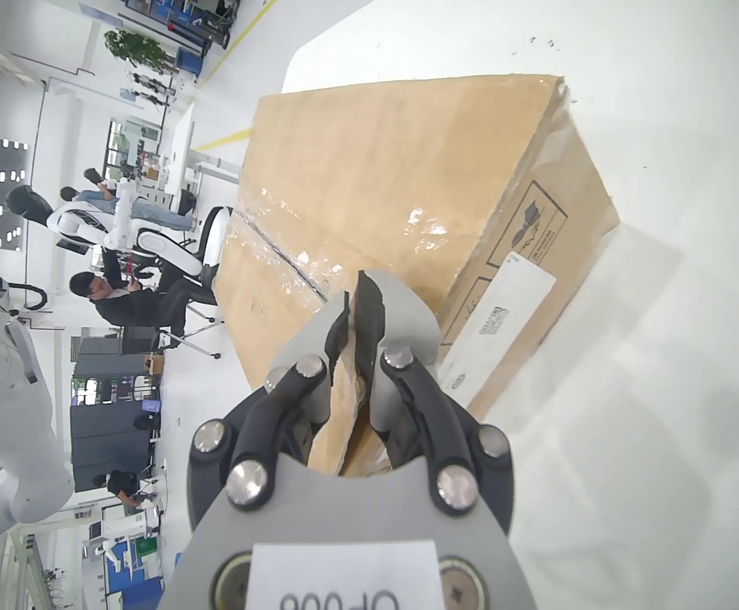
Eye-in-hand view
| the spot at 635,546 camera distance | 14.8 cm |
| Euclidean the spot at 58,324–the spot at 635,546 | 745.9 cm |
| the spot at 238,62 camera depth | 335.0 cm |
